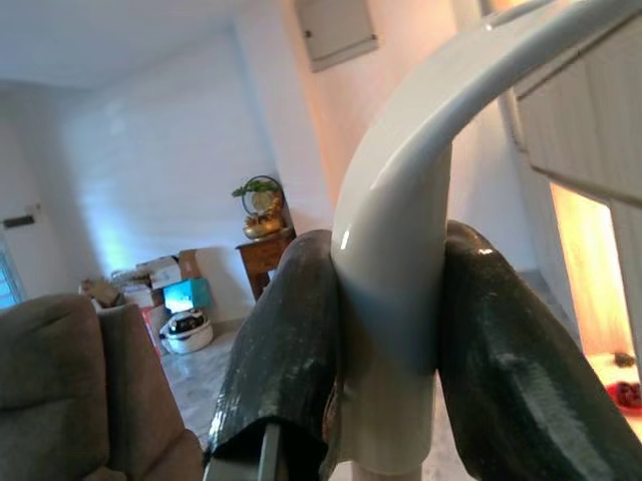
Input: Tell me the distance from the camera to the spot at (80,347). Reply in plain English.
Output: 93.0 centimetres from the camera.
Input: am i right that the spot at (355,263) is further from camera than the spot at (84,337)
Return a boolean.
Output: False
Input: Tell me the distance from the camera to the spot at (487,286). Reply in plain English.
Output: I'd say 6.3 centimetres.
Input: Please compute the straight-line distance between the spot at (355,263) and the spot at (46,395). Reply in plain English.
Output: Close to 108.6 centimetres.
Input: Assess if the spot at (134,340) is at a larger distance from the camera than the spot at (46,395). Return a boolean.
Output: True
Input: Tell me the distance from the camera to the spot at (597,158). Reply in plain English.
Output: 98.7 centimetres from the camera.
Input: How far is the spot at (134,340) away from the spot at (487,286)? Reply in plain English.
Output: 112.9 centimetres
